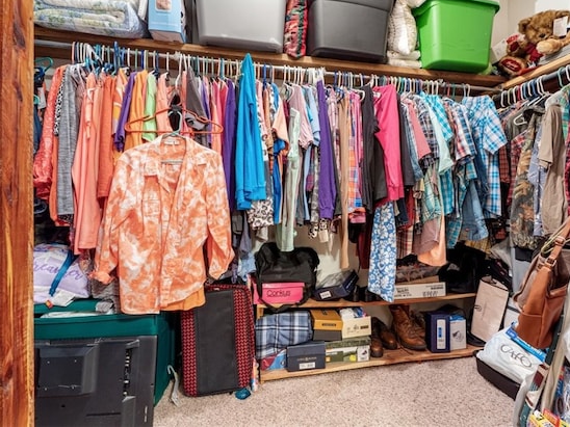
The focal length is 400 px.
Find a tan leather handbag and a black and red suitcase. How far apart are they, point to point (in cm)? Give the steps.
Tan leather handbag: pixel (547, 284), depth ≈ 120.5 cm
Black and red suitcase: pixel (218, 342), depth ≈ 193.5 cm
Offset in the image plane ≈ 123.2 cm
Depth offset = 193.5 − 120.5 = 73.0 cm
Straight-line distance = √(offset in the image plane² + depth offset²) = √(123.2² + 73.0²) = 143.2 cm
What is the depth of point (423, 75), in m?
2.237
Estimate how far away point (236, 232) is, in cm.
186.8
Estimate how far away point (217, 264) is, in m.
1.801
